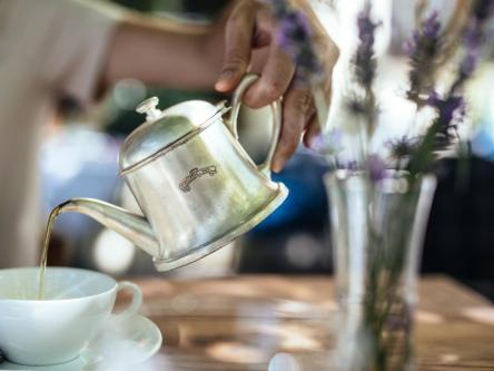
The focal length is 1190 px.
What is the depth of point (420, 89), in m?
0.753
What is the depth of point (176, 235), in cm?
89.3
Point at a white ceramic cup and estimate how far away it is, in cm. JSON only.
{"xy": [45, 316], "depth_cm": 87.5}
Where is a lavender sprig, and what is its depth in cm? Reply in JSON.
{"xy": [424, 57], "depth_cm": 73.7}
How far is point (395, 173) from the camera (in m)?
0.768
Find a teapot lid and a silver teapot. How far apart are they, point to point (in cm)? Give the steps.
Teapot lid: at (165, 130), depth ~ 87.0 cm
Silver teapot: at (189, 182), depth ~ 88.0 cm
Offset in the image plane ~ 4.1 cm
Depth offset = 88.0 - 87.0 = 1.0 cm
Total distance = sqrt(offset in the image plane**2 + depth offset**2) = sqrt(4.1**2 + 1.0**2) = 4.2 cm
